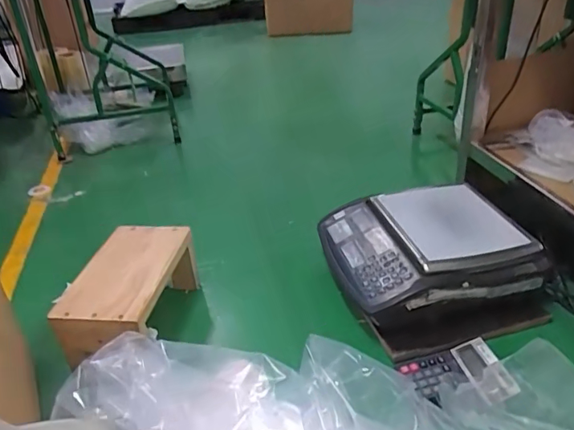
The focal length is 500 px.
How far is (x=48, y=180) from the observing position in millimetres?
1820

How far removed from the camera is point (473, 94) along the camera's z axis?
1203 millimetres

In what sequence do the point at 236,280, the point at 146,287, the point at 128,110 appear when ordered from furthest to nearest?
the point at 128,110
the point at 236,280
the point at 146,287

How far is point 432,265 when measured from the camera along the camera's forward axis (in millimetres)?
918

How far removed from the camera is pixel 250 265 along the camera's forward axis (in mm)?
1383

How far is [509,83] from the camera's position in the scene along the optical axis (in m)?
1.258

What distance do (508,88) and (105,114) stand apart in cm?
137.6

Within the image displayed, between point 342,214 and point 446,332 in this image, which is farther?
point 342,214

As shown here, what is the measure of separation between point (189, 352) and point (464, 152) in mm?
883

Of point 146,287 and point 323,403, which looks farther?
point 146,287

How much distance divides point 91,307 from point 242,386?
30.5cm

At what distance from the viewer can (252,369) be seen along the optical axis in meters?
0.759

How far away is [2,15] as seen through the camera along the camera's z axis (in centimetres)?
174.6

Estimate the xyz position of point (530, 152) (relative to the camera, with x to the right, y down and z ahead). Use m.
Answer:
(0.568, -0.145, 1.169)

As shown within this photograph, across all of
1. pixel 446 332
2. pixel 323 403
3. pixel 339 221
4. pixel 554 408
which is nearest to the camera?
pixel 323 403

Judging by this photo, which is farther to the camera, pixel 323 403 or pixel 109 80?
pixel 109 80

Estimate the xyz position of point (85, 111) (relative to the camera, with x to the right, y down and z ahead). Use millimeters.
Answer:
(-756, -390, 1881)

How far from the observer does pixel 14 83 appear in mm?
2084

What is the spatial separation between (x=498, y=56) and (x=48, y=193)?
137.9 cm

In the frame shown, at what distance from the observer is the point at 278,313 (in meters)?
1.411

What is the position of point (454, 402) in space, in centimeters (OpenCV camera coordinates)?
(23.9, 26.7, 71.2)

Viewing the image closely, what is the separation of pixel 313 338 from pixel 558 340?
60.1cm

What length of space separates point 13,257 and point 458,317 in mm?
1077
